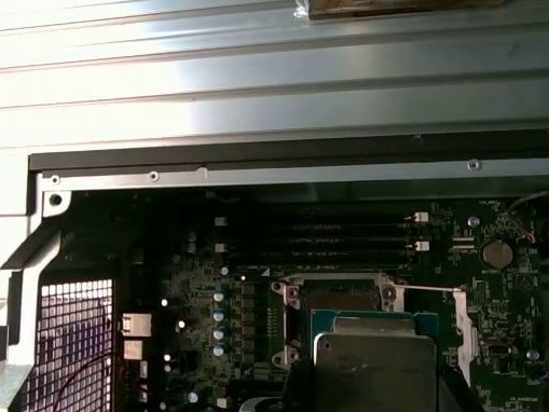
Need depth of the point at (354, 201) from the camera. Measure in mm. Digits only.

322

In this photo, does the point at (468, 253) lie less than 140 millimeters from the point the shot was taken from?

no

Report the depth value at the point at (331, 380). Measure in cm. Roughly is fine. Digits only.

15

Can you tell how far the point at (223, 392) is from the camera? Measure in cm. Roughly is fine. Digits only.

32

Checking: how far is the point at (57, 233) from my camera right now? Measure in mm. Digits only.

216

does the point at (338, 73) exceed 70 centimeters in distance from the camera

no

